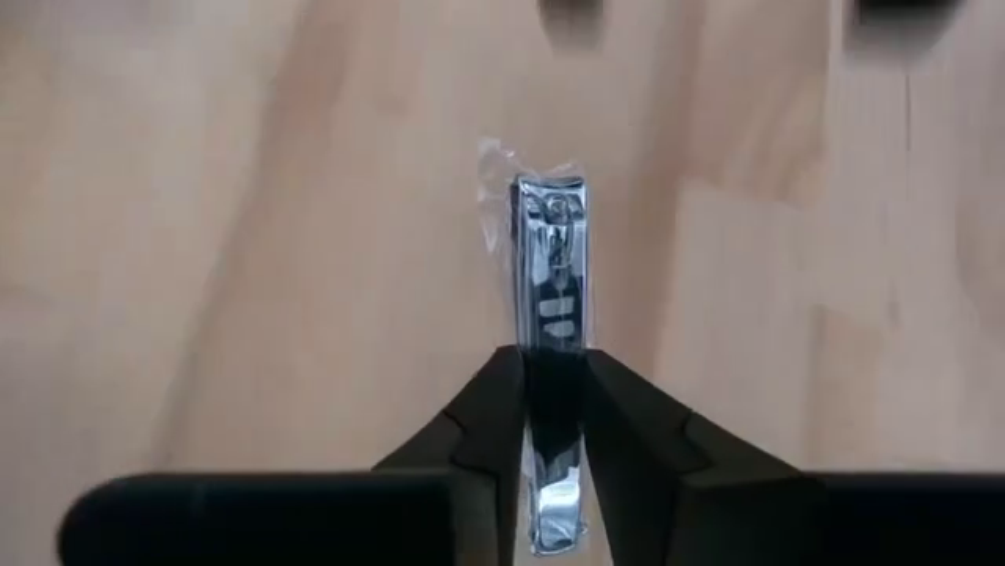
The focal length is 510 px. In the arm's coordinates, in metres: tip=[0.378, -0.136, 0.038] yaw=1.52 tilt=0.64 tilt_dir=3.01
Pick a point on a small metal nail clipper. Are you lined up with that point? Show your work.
Small metal nail clipper: pixel (548, 269)
Going straight down, the gripper lands at: (553, 377)
Offset right in the picture: about -0.003 m
Offset up in the picture: about 0.019 m
Picture right, in the arm's axes = (cos(yaw), sin(yaw)) = (cos(1.52), sin(1.52)) = (0.051, 0.999)
Picture up, in the arm's axes = (-sin(yaw), cos(yaw)) = (-0.999, 0.051)
Move = offset right * picture right + offset up * picture up = -0.003 * (0.051, 0.999) + 0.019 * (-0.999, 0.051) = (-0.019, -0.002) m
Goal = tip + move = (0.378, -0.136) + (-0.019, -0.002) = (0.359, -0.138) m
Length of the move = sqrt((-0.019)^2 + (-0.002)^2) = 0.019 m
Lined up (within 0.02 m)? 0.019 < 0.02, so yes
